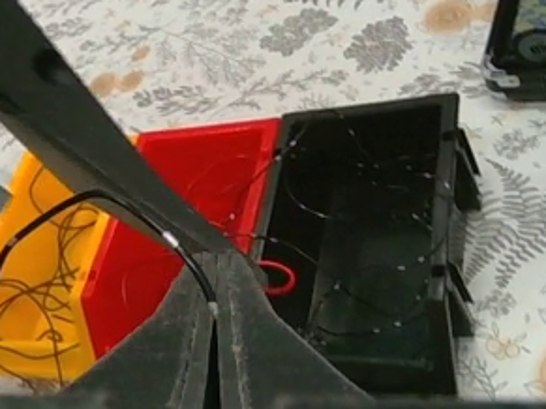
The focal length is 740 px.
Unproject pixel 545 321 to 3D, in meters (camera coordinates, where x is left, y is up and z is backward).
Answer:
(-0.156, -0.067, -0.437)

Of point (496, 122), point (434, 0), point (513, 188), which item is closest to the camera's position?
point (513, 188)

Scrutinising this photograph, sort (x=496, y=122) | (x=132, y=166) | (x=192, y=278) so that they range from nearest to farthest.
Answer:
(x=192, y=278)
(x=132, y=166)
(x=496, y=122)

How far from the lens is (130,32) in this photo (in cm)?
79.2

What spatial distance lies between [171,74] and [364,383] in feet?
1.33

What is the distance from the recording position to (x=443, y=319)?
0.39m

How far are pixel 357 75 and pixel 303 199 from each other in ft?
0.52

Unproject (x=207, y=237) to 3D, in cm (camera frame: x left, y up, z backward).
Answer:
(1.7, -0.8, -19.2)

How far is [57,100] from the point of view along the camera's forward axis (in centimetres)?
17.4

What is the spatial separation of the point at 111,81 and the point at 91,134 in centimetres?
59.8

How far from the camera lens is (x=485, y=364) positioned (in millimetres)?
437

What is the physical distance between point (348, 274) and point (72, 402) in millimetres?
473

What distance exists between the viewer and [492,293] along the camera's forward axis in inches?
18.07

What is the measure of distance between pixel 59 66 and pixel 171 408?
0.12 m

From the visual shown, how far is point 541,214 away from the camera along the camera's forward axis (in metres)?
0.47

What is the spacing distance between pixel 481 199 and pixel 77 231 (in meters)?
0.34

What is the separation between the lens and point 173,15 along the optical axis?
775 millimetres

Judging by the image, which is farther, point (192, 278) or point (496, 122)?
point (496, 122)

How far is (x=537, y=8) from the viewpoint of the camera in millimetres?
506

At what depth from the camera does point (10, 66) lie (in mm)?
166

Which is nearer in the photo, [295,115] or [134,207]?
[134,207]

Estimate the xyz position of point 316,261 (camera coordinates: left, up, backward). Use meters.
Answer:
(-0.029, -0.039, -0.514)

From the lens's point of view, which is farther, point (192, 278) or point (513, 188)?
point (513, 188)
